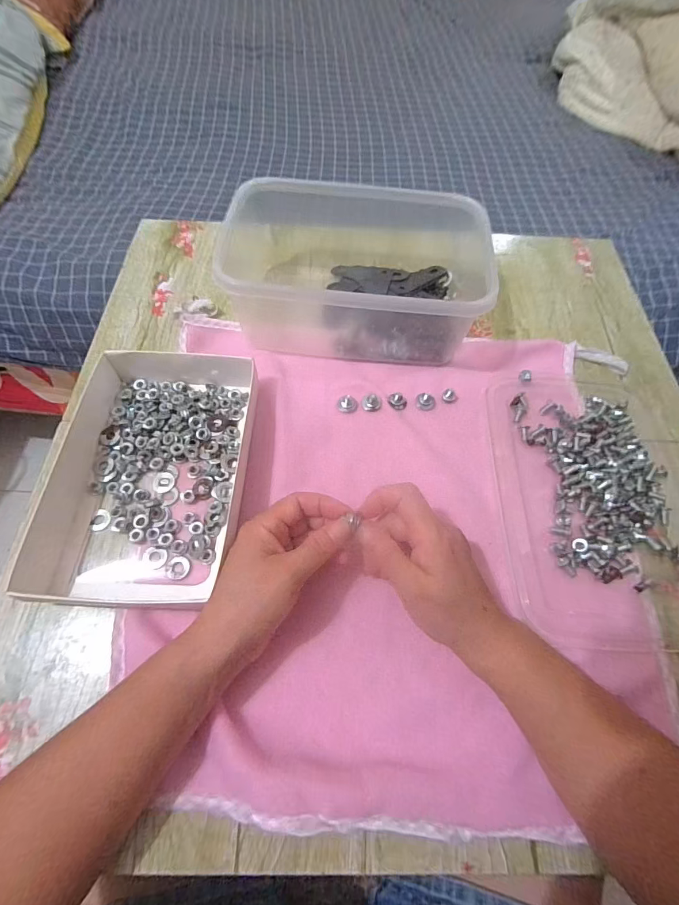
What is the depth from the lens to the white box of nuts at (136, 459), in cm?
32.3
